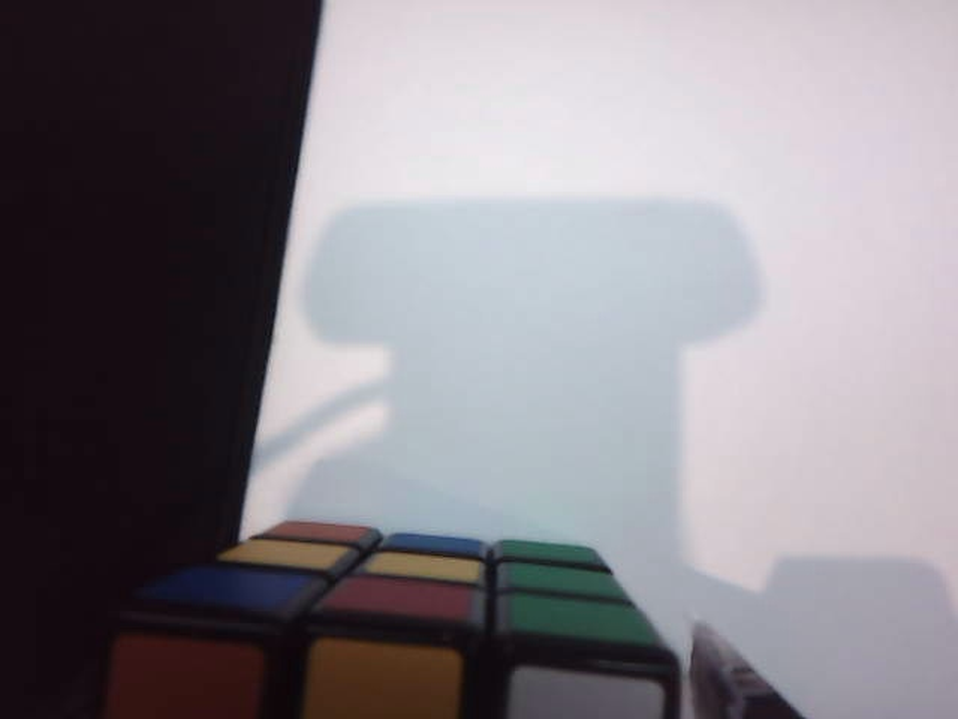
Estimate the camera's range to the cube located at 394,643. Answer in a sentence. I'd say 2.9 inches.
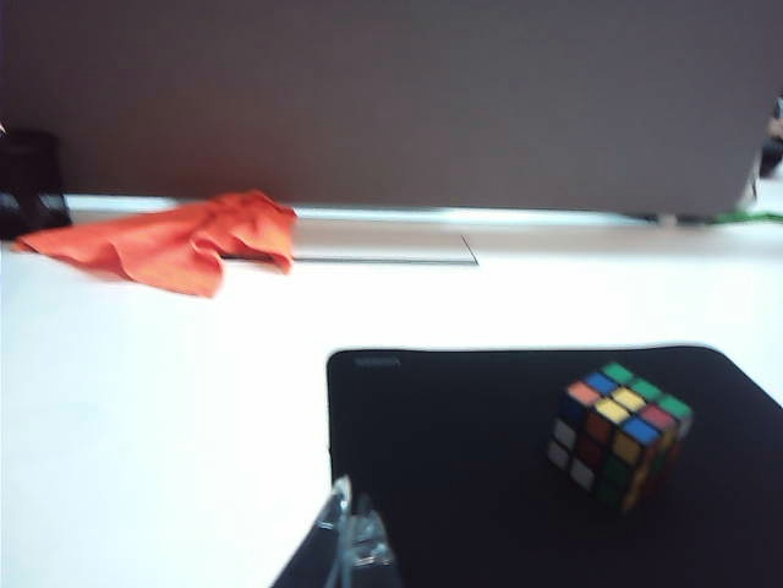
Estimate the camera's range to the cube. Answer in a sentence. I'd say 12.6 inches.
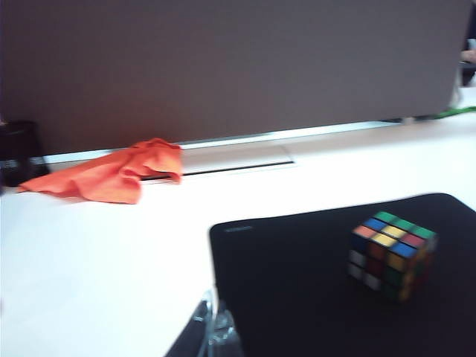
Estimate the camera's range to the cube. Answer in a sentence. I'd say 12.3 inches.
